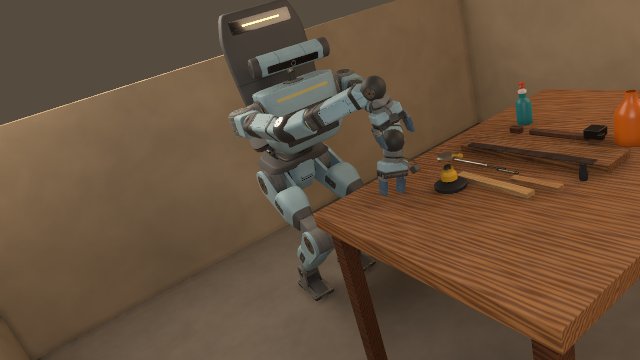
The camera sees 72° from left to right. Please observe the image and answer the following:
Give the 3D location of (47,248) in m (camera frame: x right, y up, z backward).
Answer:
(-1.548, -0.389, -2.503)

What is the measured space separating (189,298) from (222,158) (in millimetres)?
922

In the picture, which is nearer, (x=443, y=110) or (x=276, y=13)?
(x=276, y=13)

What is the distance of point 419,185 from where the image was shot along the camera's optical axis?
1.553m

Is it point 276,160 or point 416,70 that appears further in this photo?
point 416,70

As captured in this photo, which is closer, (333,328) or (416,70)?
(333,328)

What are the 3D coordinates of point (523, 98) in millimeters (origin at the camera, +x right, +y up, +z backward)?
(819, 328, -1773)

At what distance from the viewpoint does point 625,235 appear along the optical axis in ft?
3.369

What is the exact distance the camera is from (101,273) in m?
2.683

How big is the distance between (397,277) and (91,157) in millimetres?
1863

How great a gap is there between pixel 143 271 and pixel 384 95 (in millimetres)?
2155

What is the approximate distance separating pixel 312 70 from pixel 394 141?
0.907 m

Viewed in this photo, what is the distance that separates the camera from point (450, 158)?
141.0cm

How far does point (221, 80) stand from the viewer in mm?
2858

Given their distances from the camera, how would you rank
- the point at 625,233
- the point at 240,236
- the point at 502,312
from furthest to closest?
the point at 240,236 > the point at 625,233 > the point at 502,312

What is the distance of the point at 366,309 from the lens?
1676 millimetres

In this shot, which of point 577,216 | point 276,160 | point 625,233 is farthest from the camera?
point 276,160

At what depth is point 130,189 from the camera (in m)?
2.683

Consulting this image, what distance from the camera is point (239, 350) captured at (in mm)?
2191

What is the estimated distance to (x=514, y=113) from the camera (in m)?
1.964

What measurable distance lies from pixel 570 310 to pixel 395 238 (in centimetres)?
50.1

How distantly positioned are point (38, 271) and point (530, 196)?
2566mm

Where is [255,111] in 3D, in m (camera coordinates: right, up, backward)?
(-0.271, 0.288, -1.854)
